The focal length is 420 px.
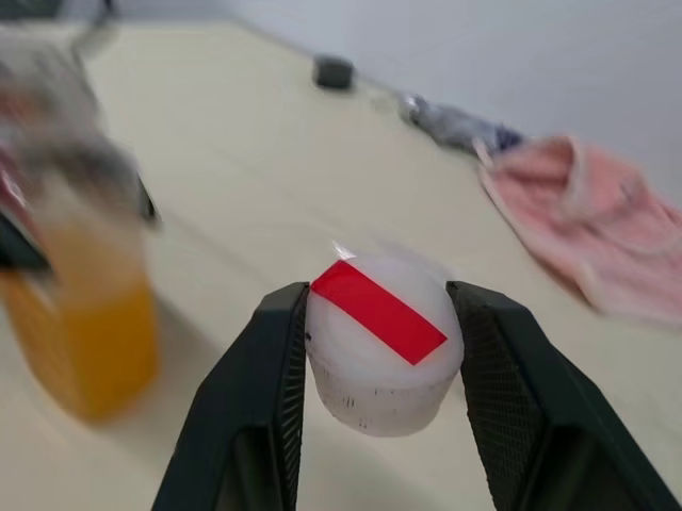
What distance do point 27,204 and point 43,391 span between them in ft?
0.383

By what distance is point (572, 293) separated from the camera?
0.363 m

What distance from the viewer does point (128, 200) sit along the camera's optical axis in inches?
6.05

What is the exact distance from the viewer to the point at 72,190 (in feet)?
0.453

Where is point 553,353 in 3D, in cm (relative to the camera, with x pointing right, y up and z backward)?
(3.4, -1.5, -6.6)

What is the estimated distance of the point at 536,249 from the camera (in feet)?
1.296

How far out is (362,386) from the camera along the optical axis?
0.079 m

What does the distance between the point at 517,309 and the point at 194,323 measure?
213 mm

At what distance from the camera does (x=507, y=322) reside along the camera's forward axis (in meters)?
0.072

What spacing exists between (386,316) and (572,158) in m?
0.479

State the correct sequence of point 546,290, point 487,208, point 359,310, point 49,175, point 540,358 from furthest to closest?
point 487,208 → point 546,290 → point 49,175 → point 359,310 → point 540,358

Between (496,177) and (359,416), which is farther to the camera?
(496,177)

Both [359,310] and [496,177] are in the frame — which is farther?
[496,177]

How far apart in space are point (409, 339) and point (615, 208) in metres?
0.489

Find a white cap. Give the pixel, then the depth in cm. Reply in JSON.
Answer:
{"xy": [380, 344], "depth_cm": 8.1}

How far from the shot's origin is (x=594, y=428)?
58 mm

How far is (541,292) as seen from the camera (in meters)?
0.354

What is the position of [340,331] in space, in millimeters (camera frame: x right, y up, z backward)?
(1, -15, -84)
